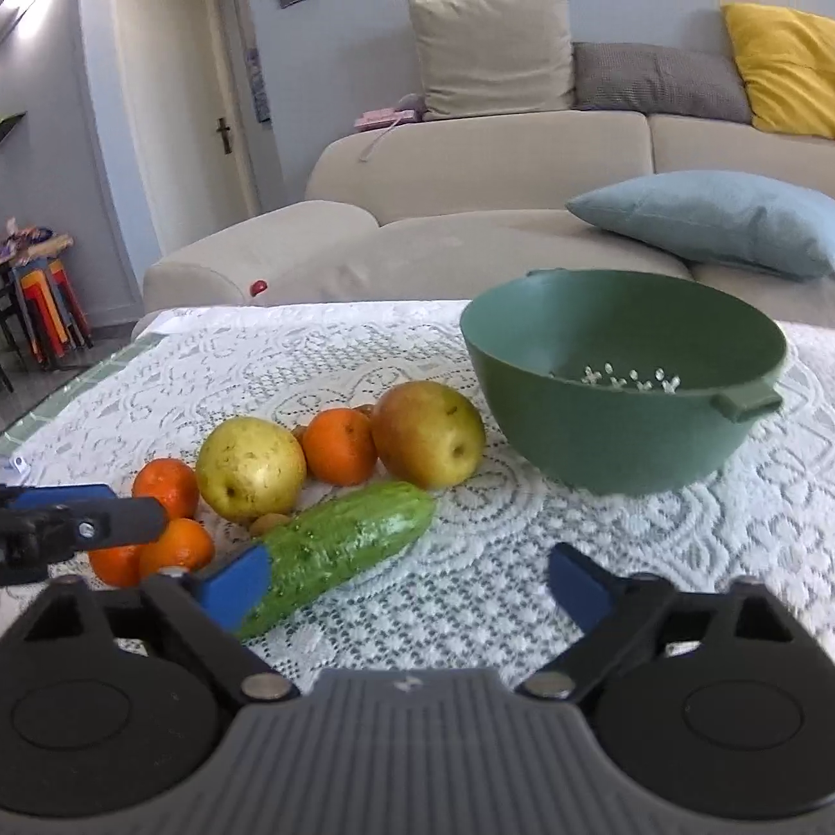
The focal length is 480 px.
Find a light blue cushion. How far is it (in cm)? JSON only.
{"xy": [735, 218], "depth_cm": 50.8}
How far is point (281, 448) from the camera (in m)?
0.259
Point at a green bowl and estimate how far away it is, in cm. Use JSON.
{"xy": [532, 334], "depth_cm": 34.4}
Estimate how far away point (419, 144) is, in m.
1.162
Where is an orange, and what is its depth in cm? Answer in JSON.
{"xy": [167, 480], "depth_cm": 26.9}
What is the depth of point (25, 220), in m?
2.099
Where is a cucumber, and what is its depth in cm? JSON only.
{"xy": [346, 534], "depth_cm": 21.6}
